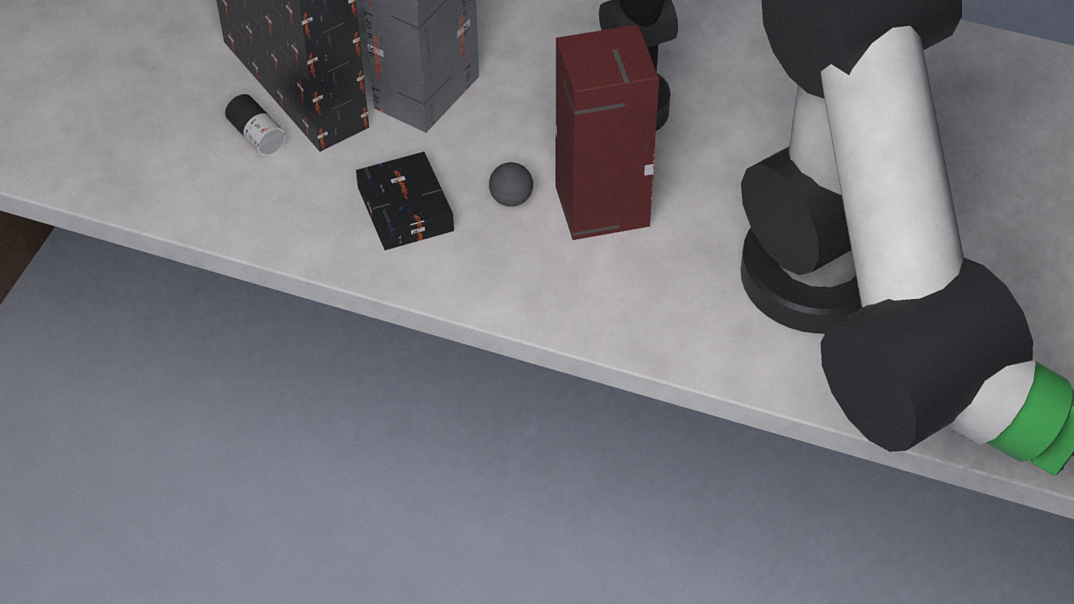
(1) What's the camera depth reading for the ball at 511,184 (m)? No need to be exact.
Solution: 1.8
(2) What's the camera depth reading for the box at 404,201 (m)? No need to be exact.
Solution: 1.8
(3) What's the camera depth reading for the battery at 255,124 (m)? No need to be exact.
Solution: 1.8
(4) What's the camera depth reading for the surface at 559,150 (m)? No need to be exact.
Solution: 1.8
(5) What's the camera depth reading for the surface at 841,592 (m)? No need to be exact.
Solution: 2.3
(6) What's the camera depth reading for the surface at 393,174 (m)? No need to be exact.
Solution: 1.8
(7) Work out whether the surface at 410,548 or the surface at 1026,440 is the more distant one.
Solution: surface at 410,548
